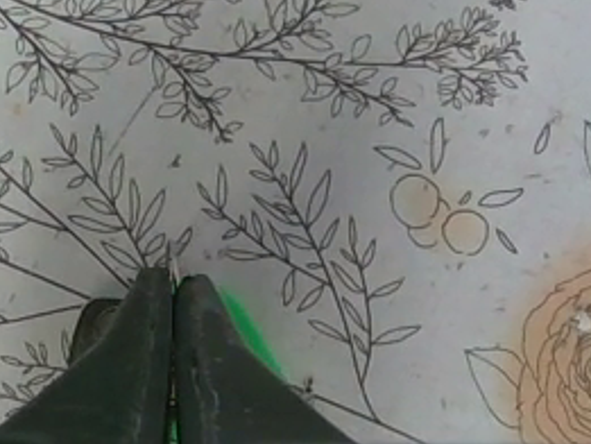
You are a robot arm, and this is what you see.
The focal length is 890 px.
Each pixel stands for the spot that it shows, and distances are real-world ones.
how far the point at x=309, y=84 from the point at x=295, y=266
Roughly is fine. 0.03 meters
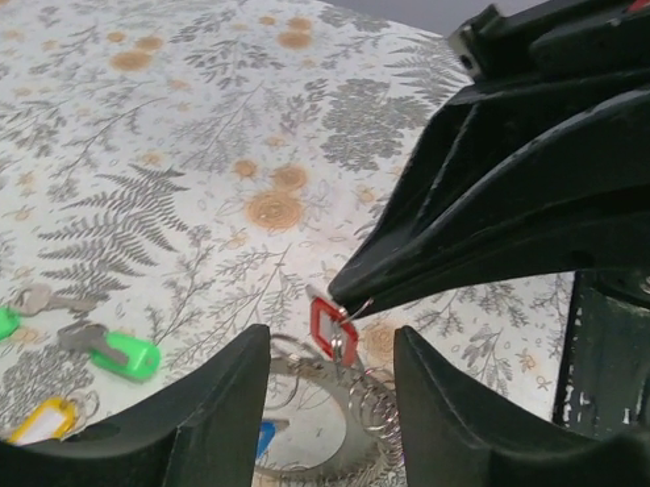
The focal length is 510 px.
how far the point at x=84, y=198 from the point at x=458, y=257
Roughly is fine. 0.34 meters
